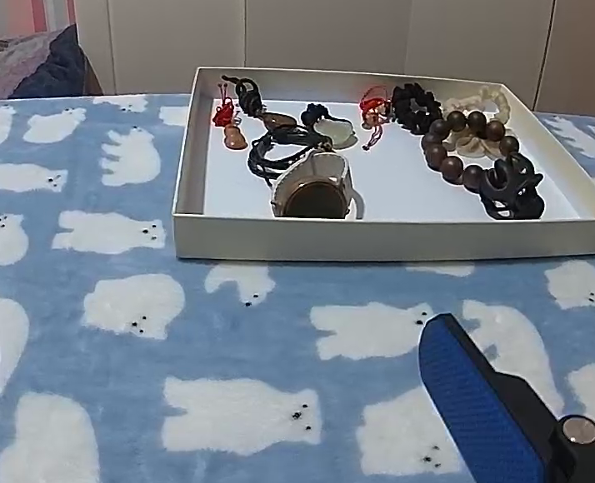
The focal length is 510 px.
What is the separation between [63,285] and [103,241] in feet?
0.153

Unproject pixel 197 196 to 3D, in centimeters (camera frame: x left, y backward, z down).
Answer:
(7.2, -36.7, -3.3)

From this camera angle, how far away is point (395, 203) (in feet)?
1.266

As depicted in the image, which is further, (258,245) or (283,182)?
(283,182)

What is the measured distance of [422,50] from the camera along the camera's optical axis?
3.919 feet

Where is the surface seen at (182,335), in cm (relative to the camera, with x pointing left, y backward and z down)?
(6.1, -27.2, 5.2)

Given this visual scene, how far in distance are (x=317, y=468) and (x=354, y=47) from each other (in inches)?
43.82

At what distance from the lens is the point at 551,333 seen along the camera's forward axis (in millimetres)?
296

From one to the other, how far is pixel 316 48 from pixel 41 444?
1.114 metres

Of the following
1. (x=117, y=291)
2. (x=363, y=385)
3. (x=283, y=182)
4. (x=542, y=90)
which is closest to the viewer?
(x=363, y=385)

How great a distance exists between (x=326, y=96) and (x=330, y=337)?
0.976 ft

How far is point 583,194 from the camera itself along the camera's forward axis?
1.277 feet

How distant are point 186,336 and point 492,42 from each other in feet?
3.976

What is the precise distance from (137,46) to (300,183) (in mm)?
954

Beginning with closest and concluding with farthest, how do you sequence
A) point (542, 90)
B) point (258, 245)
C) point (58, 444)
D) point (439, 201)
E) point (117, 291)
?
point (58, 444)
point (117, 291)
point (258, 245)
point (439, 201)
point (542, 90)

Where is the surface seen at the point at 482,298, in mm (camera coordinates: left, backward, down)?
(-120, -317, 38)

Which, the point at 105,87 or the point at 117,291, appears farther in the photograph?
the point at 105,87

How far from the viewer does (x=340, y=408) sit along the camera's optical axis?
24.7cm

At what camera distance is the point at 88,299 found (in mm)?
281

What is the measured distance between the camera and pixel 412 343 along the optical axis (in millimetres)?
284

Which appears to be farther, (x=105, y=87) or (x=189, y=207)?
(x=105, y=87)

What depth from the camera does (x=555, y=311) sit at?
1.020ft

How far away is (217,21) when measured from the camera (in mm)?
1088
